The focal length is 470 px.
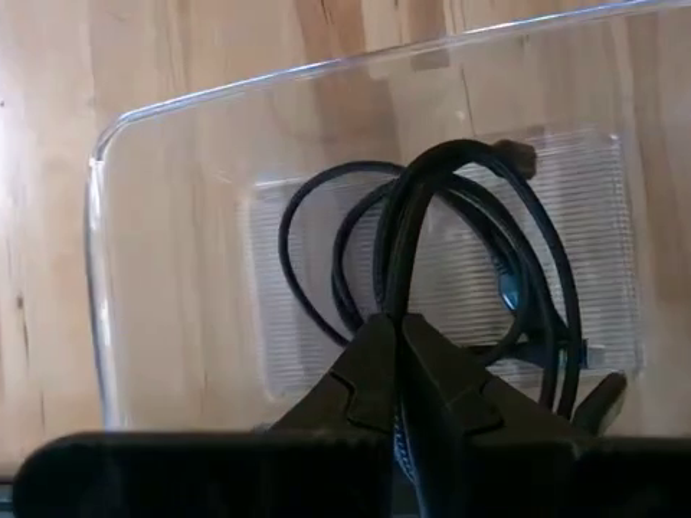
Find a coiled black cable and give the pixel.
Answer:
[464, 259]

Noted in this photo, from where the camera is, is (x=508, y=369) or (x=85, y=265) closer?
(x=508, y=369)

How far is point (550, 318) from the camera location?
228mm

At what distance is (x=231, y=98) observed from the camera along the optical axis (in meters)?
0.284

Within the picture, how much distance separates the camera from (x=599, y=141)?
0.789 ft

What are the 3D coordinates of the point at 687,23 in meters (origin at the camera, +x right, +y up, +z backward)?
(0.173, 0.119, -0.233)

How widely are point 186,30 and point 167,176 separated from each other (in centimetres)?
9.1

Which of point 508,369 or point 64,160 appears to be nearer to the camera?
point 508,369

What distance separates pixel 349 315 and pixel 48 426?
21.8 cm

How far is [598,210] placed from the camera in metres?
0.240

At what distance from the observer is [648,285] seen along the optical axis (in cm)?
23.4

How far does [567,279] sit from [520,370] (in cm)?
5.4

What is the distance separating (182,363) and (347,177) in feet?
0.497

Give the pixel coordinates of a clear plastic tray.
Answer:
(317,72)

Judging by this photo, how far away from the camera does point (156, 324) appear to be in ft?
0.955

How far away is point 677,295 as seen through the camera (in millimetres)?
231

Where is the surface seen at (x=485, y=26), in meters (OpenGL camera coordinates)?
(0.077, 0.127, -0.253)

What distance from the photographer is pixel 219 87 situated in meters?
0.285
